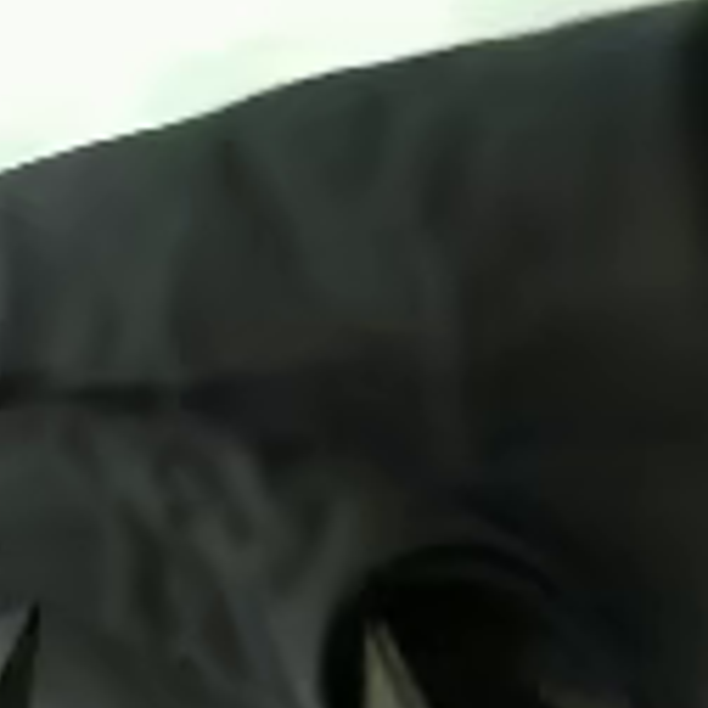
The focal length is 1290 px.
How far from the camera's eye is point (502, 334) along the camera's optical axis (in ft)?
0.619

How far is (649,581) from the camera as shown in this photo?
184mm

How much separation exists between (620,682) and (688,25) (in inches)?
3.68

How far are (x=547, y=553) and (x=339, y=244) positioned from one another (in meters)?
0.057

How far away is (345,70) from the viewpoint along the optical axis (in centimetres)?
20.0

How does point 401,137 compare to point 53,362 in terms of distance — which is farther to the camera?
point 53,362

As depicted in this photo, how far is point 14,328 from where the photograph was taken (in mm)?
260

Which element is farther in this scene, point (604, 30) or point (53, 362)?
point (53, 362)

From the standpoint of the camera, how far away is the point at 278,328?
21.6cm

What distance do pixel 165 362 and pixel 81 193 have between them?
0.039 meters

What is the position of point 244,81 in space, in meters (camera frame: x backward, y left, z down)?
(-0.217, 0.018, -0.046)

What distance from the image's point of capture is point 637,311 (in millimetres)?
173

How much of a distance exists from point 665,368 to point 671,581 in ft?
0.100

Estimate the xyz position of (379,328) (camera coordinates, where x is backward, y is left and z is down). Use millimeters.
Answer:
(-204, -4, -4)

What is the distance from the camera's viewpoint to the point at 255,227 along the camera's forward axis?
215 mm

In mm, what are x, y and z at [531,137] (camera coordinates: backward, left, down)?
(-177, -23, -29)

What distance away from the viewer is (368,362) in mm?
207

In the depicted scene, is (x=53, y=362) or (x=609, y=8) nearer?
(x=609, y=8)

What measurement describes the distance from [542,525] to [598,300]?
1.45 inches

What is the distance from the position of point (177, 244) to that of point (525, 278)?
70 millimetres

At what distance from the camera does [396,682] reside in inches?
6.73
